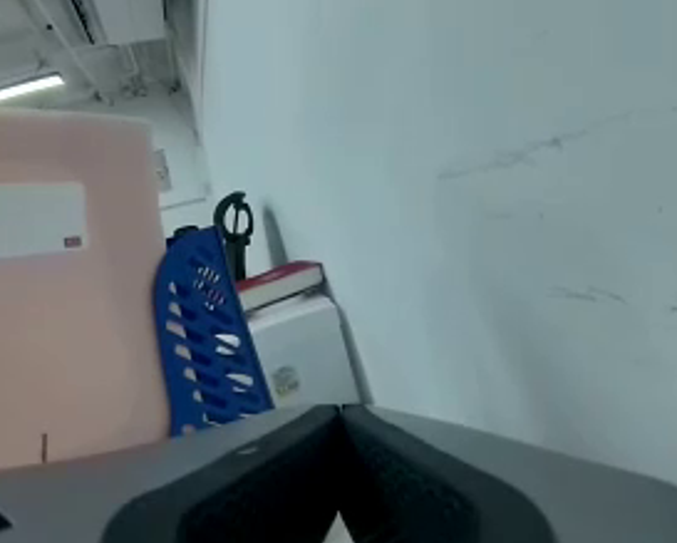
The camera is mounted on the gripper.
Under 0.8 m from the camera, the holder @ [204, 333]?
yes
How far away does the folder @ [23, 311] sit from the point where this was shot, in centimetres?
approx. 23.7 cm
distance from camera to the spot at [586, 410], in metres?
approx. 0.289 m
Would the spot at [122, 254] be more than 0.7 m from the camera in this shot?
no
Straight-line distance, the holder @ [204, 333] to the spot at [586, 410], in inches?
approx. 14.5 in
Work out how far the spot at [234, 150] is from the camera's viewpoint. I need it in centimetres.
approx. 182.8 cm
